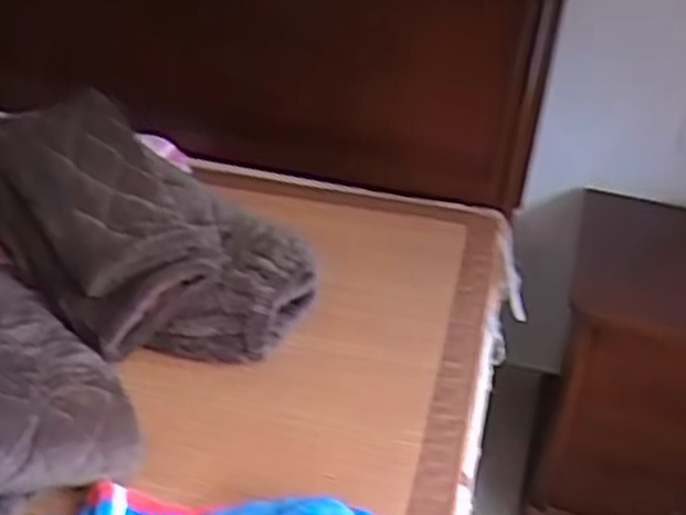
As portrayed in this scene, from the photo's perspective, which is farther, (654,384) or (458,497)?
(654,384)

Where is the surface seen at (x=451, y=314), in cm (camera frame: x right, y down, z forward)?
(15.1, 7.9, 122.6)

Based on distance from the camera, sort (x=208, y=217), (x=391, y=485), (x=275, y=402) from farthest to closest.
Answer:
(x=208, y=217) → (x=275, y=402) → (x=391, y=485)

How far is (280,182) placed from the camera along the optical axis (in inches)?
59.70

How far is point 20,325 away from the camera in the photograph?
1.089m

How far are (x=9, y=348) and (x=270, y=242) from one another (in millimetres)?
362

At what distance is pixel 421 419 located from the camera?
104.3 cm

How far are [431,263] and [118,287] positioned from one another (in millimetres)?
500

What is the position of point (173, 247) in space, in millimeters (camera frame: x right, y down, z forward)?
(-224, -14, 1149)

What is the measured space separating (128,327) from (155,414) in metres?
0.141

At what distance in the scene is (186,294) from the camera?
3.611 feet

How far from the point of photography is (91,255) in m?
1.099

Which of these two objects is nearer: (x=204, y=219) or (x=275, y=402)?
(x=275, y=402)

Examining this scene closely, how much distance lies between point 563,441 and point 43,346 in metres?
0.787

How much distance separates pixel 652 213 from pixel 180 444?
967 millimetres

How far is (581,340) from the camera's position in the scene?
1.207 metres

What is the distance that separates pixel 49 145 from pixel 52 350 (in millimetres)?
295

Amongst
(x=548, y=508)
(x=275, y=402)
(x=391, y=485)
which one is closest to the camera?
(x=391, y=485)

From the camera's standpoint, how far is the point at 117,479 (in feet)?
3.048

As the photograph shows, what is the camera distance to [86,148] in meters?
1.190

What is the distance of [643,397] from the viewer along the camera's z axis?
130.1cm

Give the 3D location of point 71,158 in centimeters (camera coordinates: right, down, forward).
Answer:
(-36.9, -13.4, 117.6)
